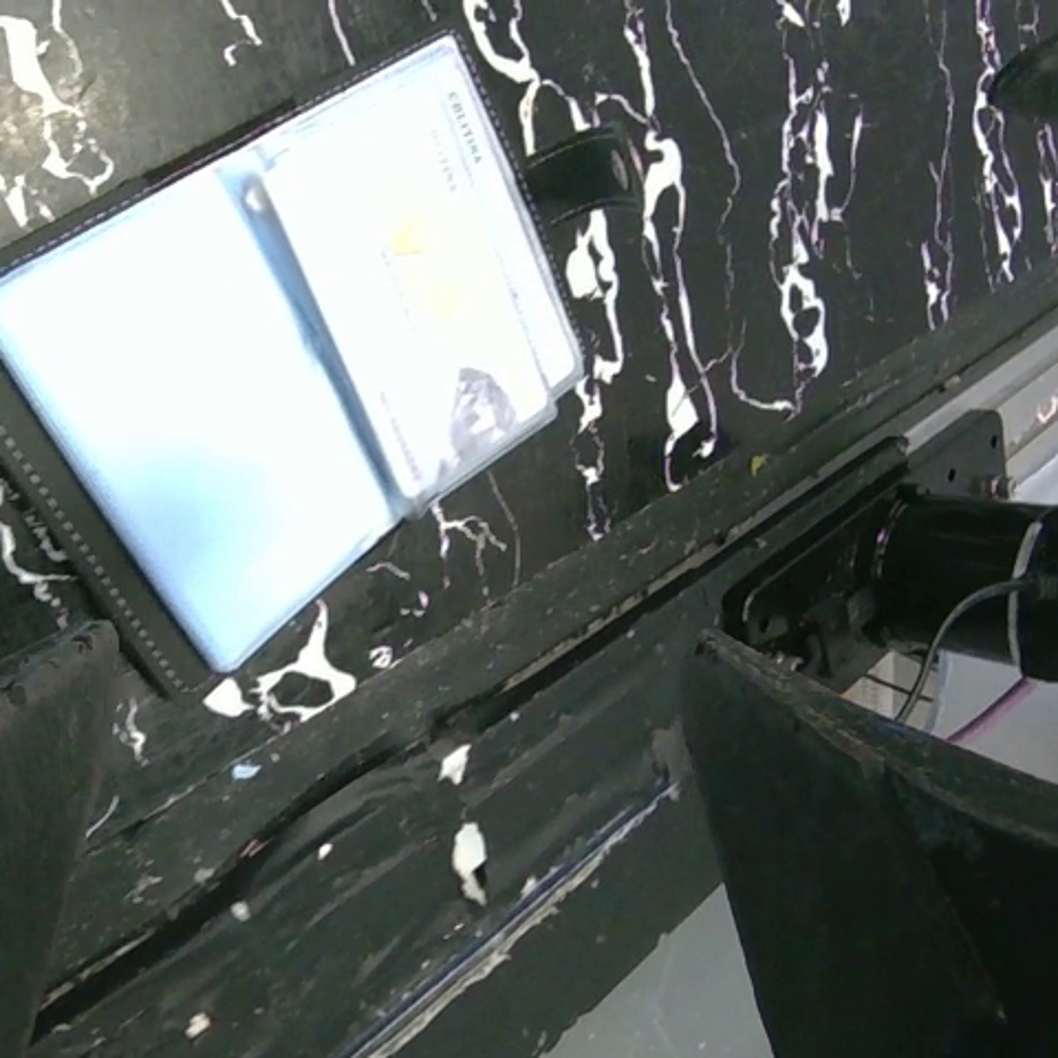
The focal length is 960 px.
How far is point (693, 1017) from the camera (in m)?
0.363
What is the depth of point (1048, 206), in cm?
45.6
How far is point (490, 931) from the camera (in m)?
0.296
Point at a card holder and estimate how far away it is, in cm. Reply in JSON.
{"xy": [261, 351], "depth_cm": 21.8}
